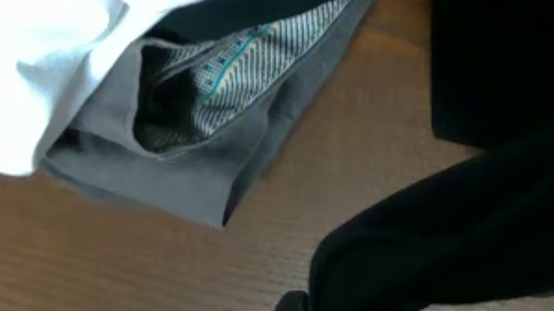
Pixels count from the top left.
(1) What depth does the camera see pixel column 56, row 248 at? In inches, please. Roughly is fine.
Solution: 13 inches
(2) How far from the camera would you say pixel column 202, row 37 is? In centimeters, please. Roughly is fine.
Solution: 21 centimeters
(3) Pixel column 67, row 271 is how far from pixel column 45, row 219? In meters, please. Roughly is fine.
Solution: 0.03 meters
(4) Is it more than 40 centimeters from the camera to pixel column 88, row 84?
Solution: no
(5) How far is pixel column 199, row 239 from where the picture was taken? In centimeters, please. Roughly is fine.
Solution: 31 centimeters
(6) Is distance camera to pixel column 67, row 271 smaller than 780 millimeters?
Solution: yes
